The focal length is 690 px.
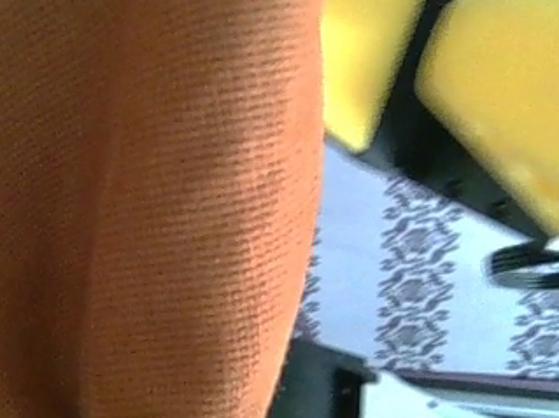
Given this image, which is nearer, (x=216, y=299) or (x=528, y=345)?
(x=216, y=299)

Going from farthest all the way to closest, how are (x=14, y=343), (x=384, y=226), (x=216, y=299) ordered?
(x=384, y=226) > (x=14, y=343) > (x=216, y=299)

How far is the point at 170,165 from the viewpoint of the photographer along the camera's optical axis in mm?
69

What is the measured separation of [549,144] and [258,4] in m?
0.058

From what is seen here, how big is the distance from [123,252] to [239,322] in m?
0.014

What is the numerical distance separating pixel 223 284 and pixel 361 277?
2.206 ft

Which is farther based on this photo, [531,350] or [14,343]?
[531,350]

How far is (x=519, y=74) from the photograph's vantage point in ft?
0.356

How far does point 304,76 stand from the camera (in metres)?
0.071

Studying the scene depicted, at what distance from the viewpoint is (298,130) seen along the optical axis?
7.2 centimetres

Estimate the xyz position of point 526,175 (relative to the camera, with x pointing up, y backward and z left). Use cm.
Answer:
(0.5, -11.3, -3.7)

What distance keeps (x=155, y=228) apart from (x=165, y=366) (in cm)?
1.5

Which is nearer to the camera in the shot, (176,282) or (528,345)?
(176,282)

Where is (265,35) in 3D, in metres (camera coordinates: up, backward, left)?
(0.017, -0.068, 0.002)

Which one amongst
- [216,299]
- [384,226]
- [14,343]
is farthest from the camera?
[384,226]

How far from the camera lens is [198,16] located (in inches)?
2.67

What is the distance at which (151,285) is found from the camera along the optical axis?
2.77 inches

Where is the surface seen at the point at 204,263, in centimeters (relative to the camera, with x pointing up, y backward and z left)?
(-0.5, -6.9, 0.8)

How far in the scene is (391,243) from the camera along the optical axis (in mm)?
712

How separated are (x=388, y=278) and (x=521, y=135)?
0.632m

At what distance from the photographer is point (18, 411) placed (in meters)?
0.100

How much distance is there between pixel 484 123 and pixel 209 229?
0.059 meters

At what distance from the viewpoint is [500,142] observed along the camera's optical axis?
0.365ft
